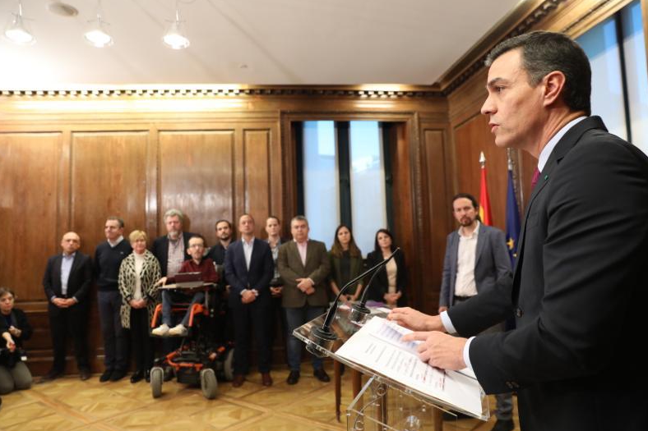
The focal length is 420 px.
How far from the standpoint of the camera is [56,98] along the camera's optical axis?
5.01m

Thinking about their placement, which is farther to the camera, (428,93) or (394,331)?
(428,93)

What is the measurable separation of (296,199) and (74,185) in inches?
105

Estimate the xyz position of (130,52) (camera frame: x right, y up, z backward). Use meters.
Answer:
(-1.90, 1.61, -4.12)

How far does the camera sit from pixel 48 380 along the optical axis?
438 cm

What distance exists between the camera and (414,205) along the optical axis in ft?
17.4

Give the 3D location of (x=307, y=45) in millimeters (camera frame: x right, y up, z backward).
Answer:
(-166, 1672, -4124)

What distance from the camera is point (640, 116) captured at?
281cm

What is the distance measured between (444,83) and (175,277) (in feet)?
12.5

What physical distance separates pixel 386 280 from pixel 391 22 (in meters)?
2.54

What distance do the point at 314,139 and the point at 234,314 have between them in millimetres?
2775

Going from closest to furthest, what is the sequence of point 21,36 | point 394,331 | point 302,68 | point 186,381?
point 394,331, point 21,36, point 186,381, point 302,68

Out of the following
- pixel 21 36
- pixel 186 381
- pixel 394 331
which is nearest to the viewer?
pixel 394 331

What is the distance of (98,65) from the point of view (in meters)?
4.39

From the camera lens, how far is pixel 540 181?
87cm

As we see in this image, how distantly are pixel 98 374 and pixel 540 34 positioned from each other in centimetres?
517

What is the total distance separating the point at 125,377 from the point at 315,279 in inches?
89.8

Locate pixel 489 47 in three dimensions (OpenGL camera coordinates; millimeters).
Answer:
(1664, 1694, -4224)

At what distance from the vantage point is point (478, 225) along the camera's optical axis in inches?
125

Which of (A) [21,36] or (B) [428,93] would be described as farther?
(B) [428,93]

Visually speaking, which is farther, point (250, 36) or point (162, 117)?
point (162, 117)

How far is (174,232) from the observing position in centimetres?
461

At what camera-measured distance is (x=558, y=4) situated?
3438 millimetres
